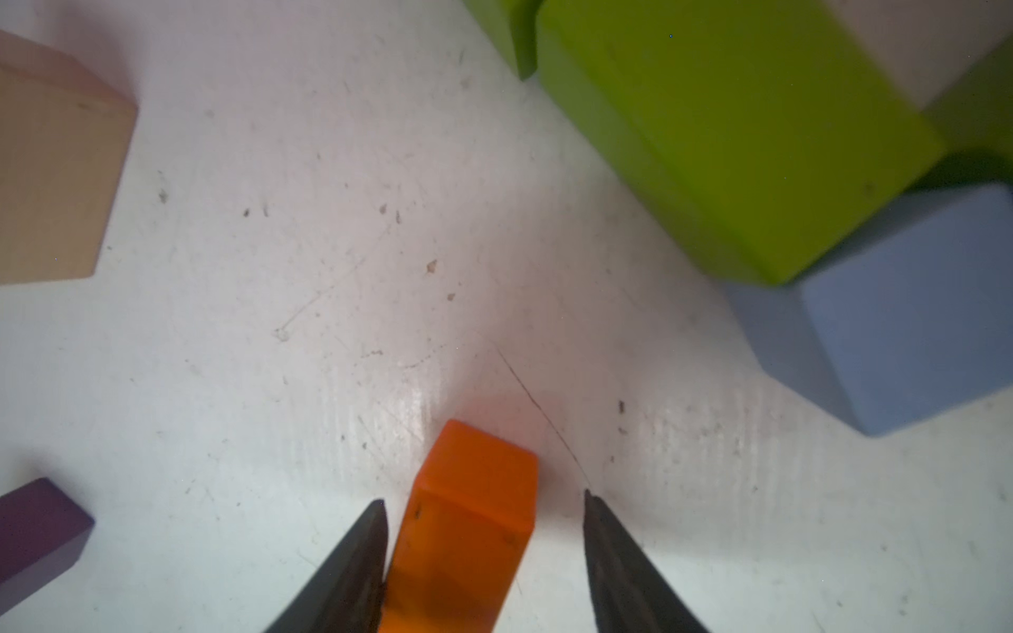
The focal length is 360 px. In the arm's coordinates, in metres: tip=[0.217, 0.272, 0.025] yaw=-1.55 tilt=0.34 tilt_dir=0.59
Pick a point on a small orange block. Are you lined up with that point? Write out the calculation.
Small orange block: at (471, 526)
Where the gripper would land: (492, 518)
Gap right in the picture ≈ -0.002 m
Gap up in the picture ≈ 0.009 m (measured parallel to the ground, though from here the point appears below the landing spot)
Picture right, in the arm's axes = (cos(yaw), sin(yaw)) = (cos(-1.55), sin(-1.55)) = (0.021, -1.000)
Picture up, in the arm's axes = (-sin(yaw), cos(yaw)) = (1.000, 0.021)
Move = gap right * picture right + gap up * picture up = -0.002 * (0.021, -1.000) + 0.009 * (1.000, 0.021) = (0.009, 0.002) m
New position = tip + move = (0.217, 0.272) + (0.009, 0.002) = (0.226, 0.274) m
Length of the move = sqrt(0.009^2 + 0.002^2) = 0.009 m
Lined up (within 0.02 m)? 0.009 < 0.02, so yes
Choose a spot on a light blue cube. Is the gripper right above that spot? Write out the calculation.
Light blue cube: at (904, 306)
Where the gripper would land: (492, 518)
Gap right in the picture ≈ 0.074 m
Gap up in the picture ≈ 0.057 m
Picture right, in the arm's axes = (cos(yaw), sin(yaw)) = (cos(-1.55), sin(-1.55)) = (0.021, -1.000)
Picture up, in the arm's axes = (-sin(yaw), cos(yaw)) = (1.000, 0.021)
Move = gap right * picture right + gap up * picture up = 0.074 * (0.021, -1.000) + 0.057 * (1.000, 0.021) = (0.059, -0.073) m
New position = tip + move = (0.217, 0.272) + (0.059, -0.073) = (0.276, 0.199) m
Length of the move = sqrt(0.059^2 + (-0.073)^2) = 0.094 m
Lined up (within 0.02 m)? 0.094 >= 0.02, so no
